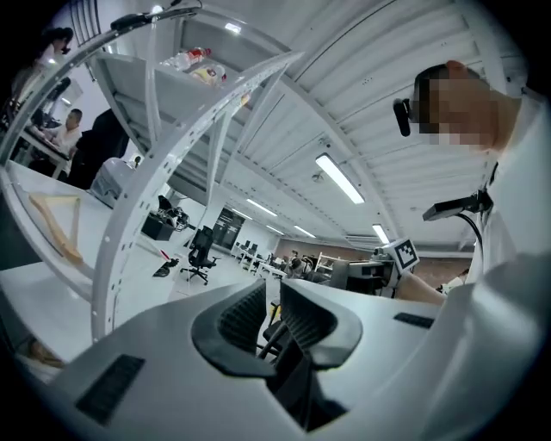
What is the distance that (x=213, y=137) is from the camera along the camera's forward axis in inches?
12.36

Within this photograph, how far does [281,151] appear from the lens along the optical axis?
92.51 inches

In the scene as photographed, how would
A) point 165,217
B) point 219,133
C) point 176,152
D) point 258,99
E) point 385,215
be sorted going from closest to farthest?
point 176,152 → point 219,133 → point 258,99 → point 165,217 → point 385,215

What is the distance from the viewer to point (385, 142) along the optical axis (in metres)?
1.298

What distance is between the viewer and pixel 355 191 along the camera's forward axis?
2013 millimetres

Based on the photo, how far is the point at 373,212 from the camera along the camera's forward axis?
2885 mm

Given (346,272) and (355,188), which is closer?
(346,272)

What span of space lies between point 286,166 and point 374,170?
175.2 centimetres

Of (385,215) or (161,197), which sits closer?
(161,197)

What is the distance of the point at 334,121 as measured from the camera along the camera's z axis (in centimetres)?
138.9

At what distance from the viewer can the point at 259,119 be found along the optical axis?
1796mm

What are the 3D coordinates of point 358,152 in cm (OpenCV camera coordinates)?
(126.3, -102.6, 166.7)

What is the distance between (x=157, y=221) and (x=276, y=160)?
8.591 feet

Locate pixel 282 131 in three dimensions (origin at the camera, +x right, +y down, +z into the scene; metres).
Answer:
(0.109, -1.437, 1.894)

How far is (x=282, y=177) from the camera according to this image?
3193 mm

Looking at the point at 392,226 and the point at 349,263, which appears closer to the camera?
the point at 349,263

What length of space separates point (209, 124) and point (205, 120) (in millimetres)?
31

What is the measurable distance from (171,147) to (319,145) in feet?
7.296

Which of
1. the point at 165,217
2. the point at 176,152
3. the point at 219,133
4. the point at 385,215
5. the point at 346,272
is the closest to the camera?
the point at 176,152

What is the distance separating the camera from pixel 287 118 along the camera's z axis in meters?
1.628

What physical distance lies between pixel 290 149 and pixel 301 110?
813mm

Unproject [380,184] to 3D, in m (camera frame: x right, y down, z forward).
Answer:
(1.957, -0.642, 2.022)

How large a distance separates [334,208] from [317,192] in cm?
82.6
